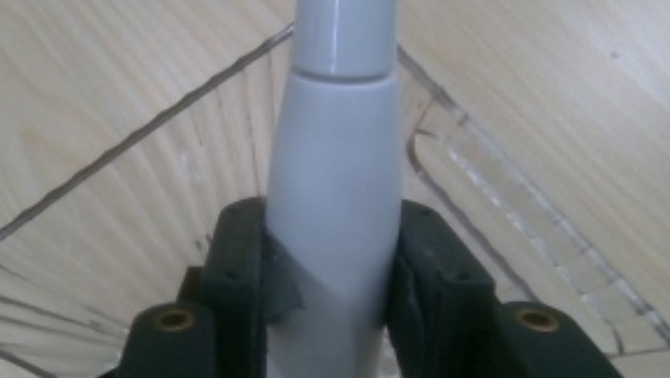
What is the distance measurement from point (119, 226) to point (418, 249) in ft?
0.481

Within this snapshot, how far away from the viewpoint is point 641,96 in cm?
24.5

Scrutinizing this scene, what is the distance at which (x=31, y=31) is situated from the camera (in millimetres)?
220

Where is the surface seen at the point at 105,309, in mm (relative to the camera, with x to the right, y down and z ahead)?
(-86, 45, 180)

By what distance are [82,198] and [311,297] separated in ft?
0.480

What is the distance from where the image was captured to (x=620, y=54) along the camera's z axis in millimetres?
253

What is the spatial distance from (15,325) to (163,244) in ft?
0.203

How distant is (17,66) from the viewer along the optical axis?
8.37 inches

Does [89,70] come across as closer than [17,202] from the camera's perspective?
No

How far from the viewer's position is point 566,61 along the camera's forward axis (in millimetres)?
248

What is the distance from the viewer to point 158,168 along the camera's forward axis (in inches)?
7.99

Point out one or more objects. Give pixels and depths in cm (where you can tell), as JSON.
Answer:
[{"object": "smooth white electric toothbrush", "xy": [337, 230], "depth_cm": 8.4}, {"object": "clear ribbed plastic container", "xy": [137, 205]}]

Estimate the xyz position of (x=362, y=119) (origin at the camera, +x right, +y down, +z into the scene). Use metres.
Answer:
(0.004, -0.011, 0.080)

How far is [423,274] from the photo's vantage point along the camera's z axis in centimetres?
8.1

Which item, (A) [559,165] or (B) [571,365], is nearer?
(B) [571,365]

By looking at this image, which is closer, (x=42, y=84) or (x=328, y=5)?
(x=328, y=5)

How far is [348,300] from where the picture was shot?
88 mm

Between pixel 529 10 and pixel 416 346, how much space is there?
0.223 m
